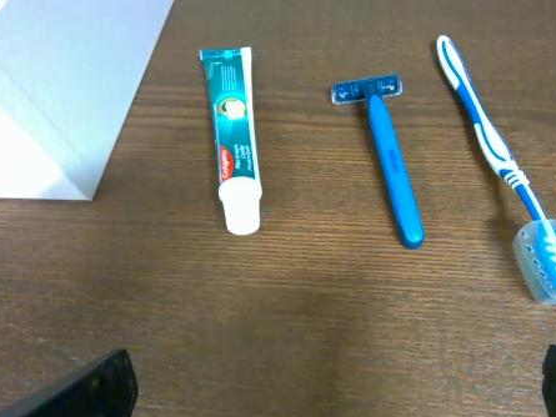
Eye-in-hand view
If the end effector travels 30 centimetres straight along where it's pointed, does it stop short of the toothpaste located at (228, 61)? No.
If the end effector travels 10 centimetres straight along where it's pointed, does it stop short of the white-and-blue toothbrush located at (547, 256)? No.
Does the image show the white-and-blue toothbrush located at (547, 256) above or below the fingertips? Above.
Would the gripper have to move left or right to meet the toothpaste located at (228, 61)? Left.
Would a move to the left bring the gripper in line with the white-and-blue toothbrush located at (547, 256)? No.
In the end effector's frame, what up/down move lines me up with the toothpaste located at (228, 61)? Up: 5.8 centimetres.
